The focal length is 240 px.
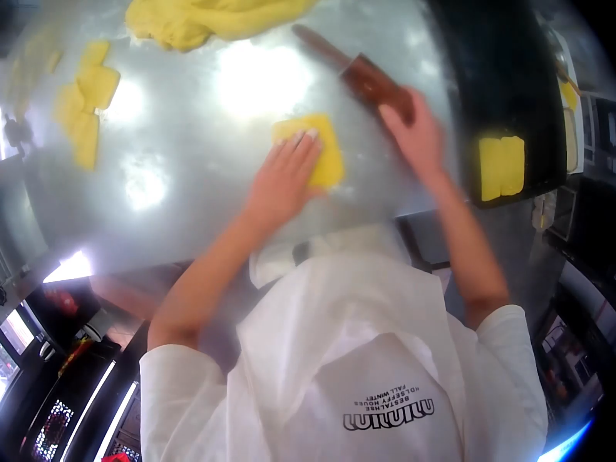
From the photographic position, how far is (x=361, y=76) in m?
0.279

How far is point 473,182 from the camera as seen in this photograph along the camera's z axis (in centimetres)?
38.8

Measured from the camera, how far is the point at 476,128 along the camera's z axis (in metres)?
0.358

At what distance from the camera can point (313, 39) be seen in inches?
10.11

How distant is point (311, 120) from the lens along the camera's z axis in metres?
0.362

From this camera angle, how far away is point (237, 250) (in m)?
0.347

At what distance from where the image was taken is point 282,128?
0.357m

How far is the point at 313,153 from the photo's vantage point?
1.212ft

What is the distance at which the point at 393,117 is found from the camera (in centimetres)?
30.5
